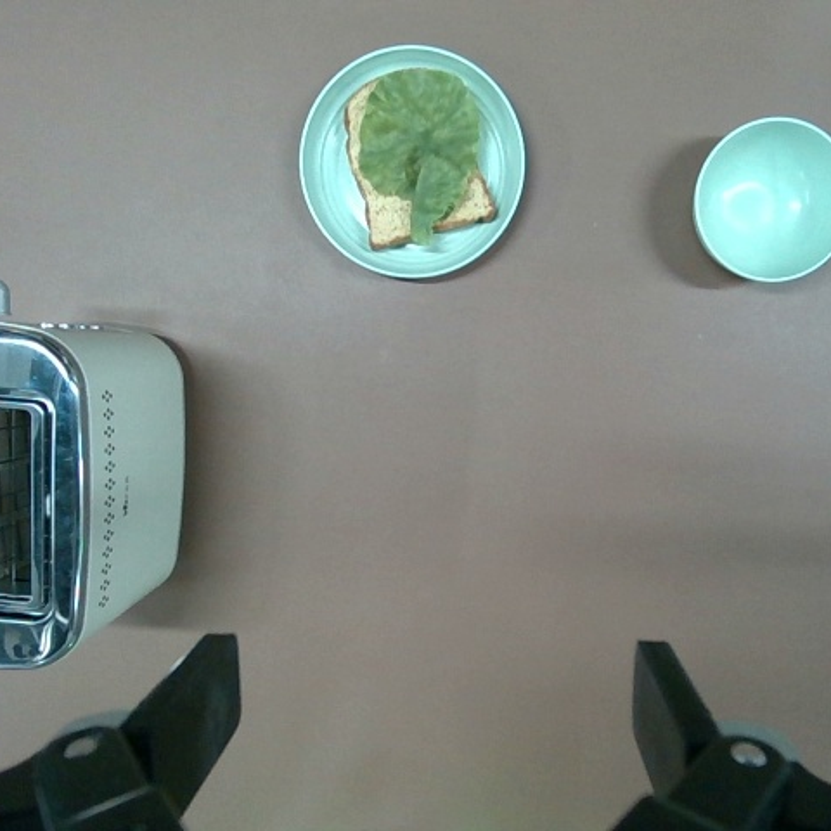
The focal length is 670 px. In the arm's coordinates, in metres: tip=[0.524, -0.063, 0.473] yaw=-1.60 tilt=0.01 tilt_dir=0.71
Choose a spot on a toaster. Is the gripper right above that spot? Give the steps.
Toaster: pixel (52, 423)
Where the gripper would land: (474, 449)
Offset right in the image ≈ -0.287 m
Offset up in the image ≈ 0.044 m
Image right, in the arm's axes = (cos(yaw), sin(yaw)) = (cos(-1.60), sin(-1.60)) = (-0.029, -1.000)
Image up, in the arm's axes = (-sin(yaw), cos(yaw)) = (1.000, -0.029)
Move = offset right × image right + offset up × image up = -0.287 × (-0.029, -1.000) + 0.044 × (1.000, -0.029) = (0.052, 0.286) m
Goal = tip + move = (0.524, -0.063) + (0.052, 0.286) = (0.576, 0.223) m
Length of the move = √(0.052² + 0.286²) = 0.291 m
Lined up (within 0.02 m)? 0.291 ≥ 0.02, so no
